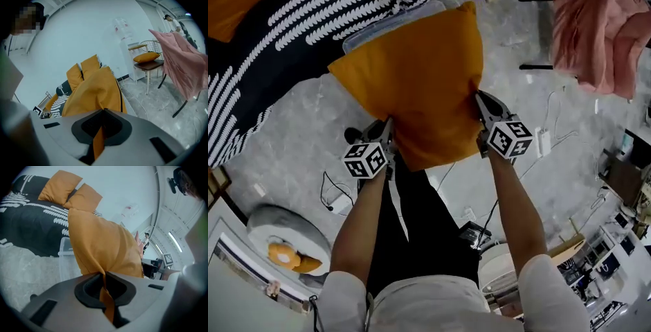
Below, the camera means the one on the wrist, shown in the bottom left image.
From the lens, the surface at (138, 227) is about 2180 millimeters away.
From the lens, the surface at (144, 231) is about 2806 millimeters away.
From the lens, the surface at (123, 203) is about 859 millimeters away.
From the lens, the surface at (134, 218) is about 1347 millimeters away.
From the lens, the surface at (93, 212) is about 595 millimeters away.
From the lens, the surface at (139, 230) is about 2508 millimeters away.
